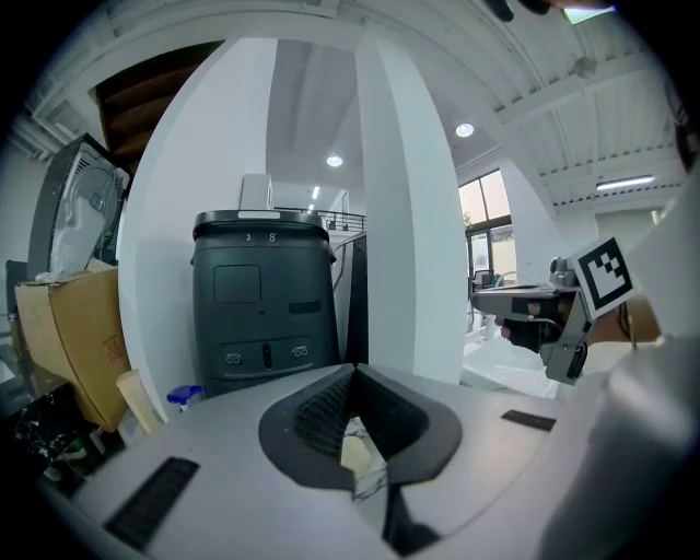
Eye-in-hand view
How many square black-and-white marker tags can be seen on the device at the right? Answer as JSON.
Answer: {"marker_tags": 1}
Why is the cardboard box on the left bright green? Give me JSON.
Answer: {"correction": "the cardboard box on the left is not bright green; it is brown"}
Calculate the distance from the spot at pixel 318,187 to the dark grey machine near 261,300. Give it in centimeters.
Answer: 603.2 cm
Find which of the spot at pixel 318,187 and the dark grey machine near 261,300 lies farther from the camera.
Answer: The spot at pixel 318,187
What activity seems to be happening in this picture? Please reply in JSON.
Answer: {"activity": "someone seems to be using hand-held grippers in an indoor workspace, perhaps to record a demonstration, though the exact task isn't clear"}
What's the distance to the spot at pixel 377,161 from the camera position (centimeters)?
Answer: 44.5 cm
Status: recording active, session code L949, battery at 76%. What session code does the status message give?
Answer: The session code is L949.
